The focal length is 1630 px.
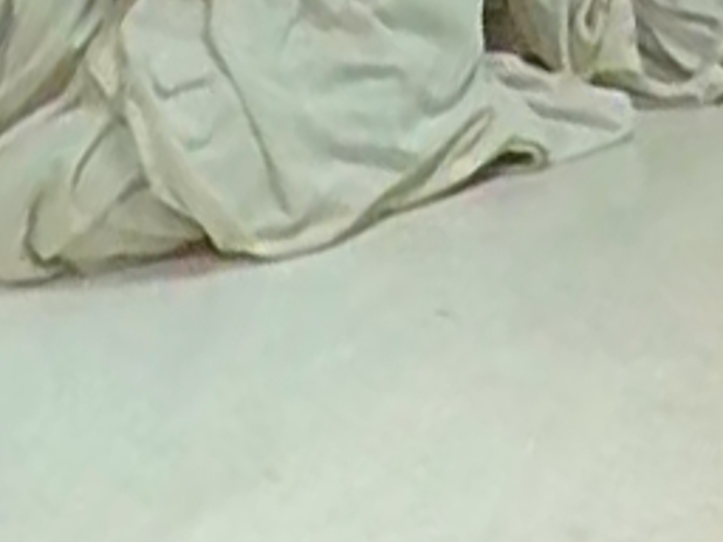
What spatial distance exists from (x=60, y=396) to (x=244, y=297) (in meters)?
0.15

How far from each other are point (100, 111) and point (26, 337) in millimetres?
163

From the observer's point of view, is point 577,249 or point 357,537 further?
point 577,249

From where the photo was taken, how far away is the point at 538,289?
3.426ft

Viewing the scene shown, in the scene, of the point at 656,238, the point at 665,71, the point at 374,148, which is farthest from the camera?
the point at 665,71

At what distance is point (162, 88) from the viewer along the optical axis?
1113mm

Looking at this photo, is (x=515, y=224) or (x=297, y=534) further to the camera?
(x=515, y=224)

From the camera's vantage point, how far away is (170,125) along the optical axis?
43.28 inches

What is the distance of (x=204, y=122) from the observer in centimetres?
111.8

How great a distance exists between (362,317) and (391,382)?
0.279 ft

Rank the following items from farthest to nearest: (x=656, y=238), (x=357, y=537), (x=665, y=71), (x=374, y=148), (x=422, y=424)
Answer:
(x=665, y=71) > (x=374, y=148) > (x=656, y=238) > (x=422, y=424) > (x=357, y=537)

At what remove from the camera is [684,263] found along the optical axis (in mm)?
1025

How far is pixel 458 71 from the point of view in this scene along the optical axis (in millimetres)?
1241

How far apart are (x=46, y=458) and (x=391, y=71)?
1.534ft

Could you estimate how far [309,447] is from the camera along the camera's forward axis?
2.723 feet

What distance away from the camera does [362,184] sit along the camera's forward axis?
1180mm

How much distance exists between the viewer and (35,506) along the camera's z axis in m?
0.81

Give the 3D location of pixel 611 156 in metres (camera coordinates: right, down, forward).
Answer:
(0.194, -0.089, 1.261)

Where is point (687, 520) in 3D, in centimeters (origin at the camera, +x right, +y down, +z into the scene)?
(14.6, 11.1, 72.6)

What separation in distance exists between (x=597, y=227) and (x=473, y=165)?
156mm

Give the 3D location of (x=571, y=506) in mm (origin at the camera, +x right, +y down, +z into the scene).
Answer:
(96, 107, 740)

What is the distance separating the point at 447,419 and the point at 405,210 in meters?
0.38

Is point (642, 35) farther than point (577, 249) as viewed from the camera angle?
Yes
